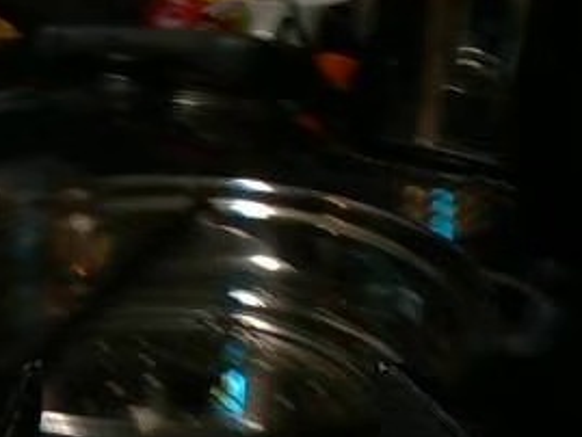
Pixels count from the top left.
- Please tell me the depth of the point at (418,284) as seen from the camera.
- About 27.0 cm
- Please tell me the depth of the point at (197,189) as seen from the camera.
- About 31.7 cm
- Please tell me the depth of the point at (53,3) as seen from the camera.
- About 70.7 cm
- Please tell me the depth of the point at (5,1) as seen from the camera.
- About 72.9 cm
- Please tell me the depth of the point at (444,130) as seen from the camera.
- About 42.8 cm
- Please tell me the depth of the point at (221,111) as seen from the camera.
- About 56.8 cm
